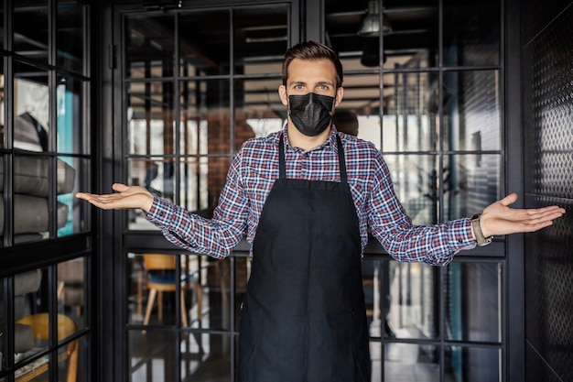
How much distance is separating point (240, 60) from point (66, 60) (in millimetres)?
4291

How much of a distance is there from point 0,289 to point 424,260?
5.35ft

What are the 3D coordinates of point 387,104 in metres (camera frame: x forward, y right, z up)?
(4.70, 0.88, 0.75)

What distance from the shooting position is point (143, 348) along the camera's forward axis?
4480 mm

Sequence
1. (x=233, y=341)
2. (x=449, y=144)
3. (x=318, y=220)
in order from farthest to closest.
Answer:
(x=449, y=144) > (x=233, y=341) > (x=318, y=220)

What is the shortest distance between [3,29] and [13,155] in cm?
50

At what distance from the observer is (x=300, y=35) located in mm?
2564

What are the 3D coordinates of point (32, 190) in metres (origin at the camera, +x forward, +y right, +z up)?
(2.35, -1.10, 0.00)

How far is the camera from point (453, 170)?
4312 millimetres

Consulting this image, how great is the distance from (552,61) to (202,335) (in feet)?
12.2

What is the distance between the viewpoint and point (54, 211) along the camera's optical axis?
97.7 inches

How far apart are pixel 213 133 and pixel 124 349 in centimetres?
397

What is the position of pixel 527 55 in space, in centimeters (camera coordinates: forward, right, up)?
(233, 104, 58)

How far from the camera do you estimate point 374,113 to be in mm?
3387

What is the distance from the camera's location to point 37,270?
2.36 metres

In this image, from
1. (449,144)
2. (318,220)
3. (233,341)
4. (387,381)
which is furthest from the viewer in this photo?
(449,144)

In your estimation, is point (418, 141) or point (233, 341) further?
point (418, 141)

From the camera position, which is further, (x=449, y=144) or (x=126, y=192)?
(x=449, y=144)

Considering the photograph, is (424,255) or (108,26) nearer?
(424,255)

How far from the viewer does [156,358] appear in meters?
4.15

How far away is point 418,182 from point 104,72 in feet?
7.64

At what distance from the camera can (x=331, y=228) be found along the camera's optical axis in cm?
180

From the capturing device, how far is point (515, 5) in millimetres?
2438
